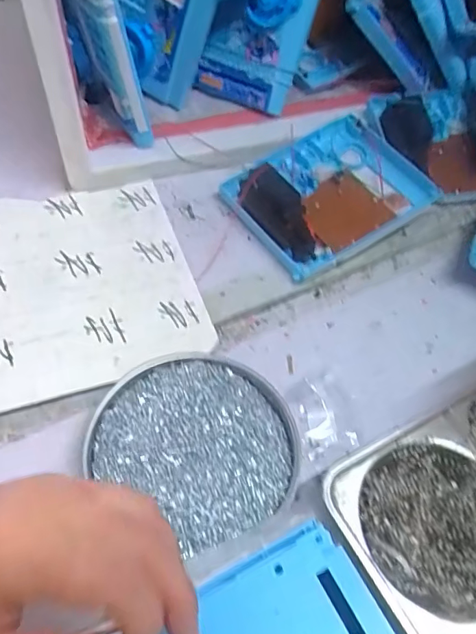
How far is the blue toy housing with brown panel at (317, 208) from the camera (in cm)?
47.1
